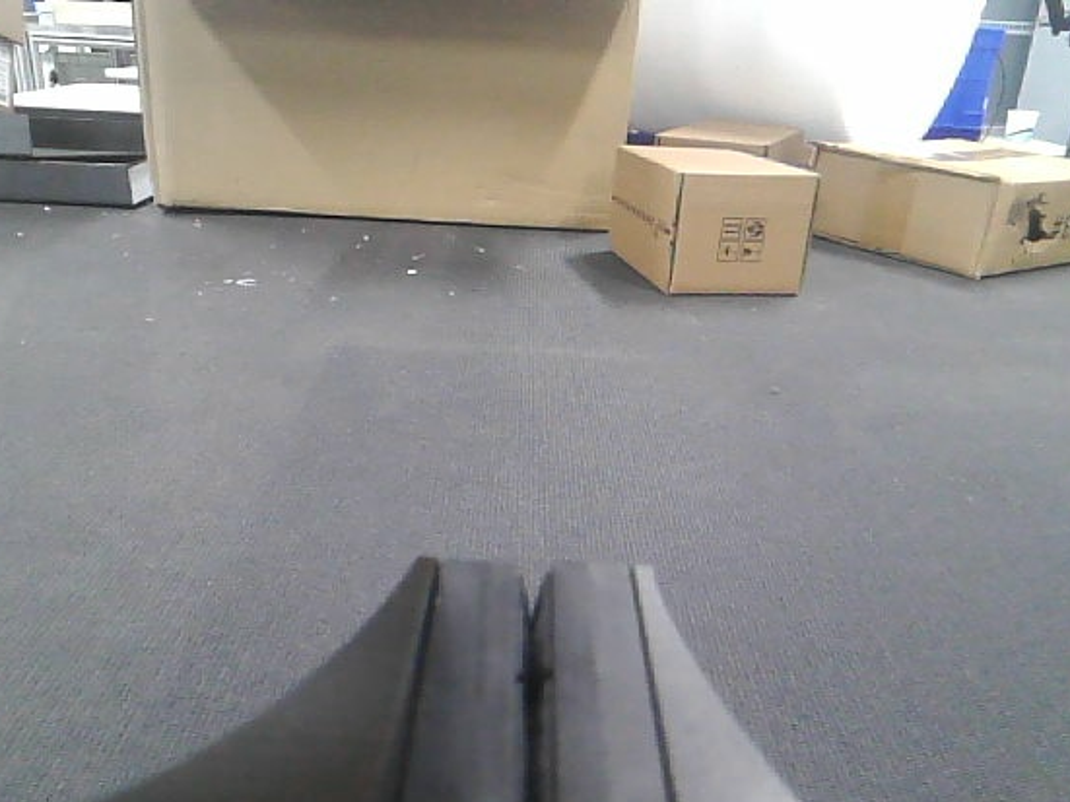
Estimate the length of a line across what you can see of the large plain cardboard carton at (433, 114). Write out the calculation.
Actual span ≈ 44.0 cm
Edges: (146, 114), (628, 114)
Span in the image = 628 - 146 = 482 px
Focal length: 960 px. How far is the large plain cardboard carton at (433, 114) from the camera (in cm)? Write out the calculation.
Distance = focal length · actual span / span in the image = 960 · 44.0 / 482 = 87.6 cm
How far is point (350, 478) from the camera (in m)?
0.444
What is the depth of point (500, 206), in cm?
92.9
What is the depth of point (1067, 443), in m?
0.526
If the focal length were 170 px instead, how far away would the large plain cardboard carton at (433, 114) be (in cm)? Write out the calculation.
Distance = focal length · actual span / span in the image = 170 · 44.0 / 482 = 15.5 cm
